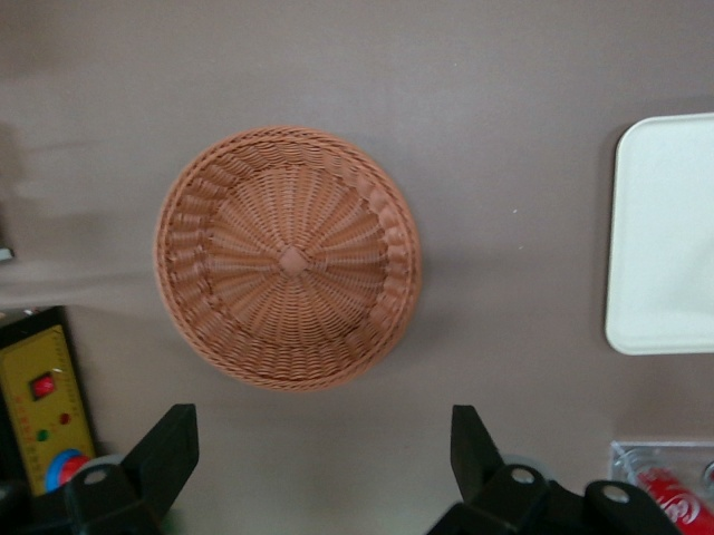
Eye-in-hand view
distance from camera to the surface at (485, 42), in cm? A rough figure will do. The surface at (485, 42) sits about 45 cm away.
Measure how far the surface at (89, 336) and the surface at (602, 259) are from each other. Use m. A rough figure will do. Estimated: 0.65 m.
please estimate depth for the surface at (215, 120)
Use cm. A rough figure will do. The depth is 49 cm.
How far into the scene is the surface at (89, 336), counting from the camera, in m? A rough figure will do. Roughly 0.57 m.
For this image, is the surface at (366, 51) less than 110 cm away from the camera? Yes
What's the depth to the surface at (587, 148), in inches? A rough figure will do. The surface at (587, 148) sits about 18 in away.
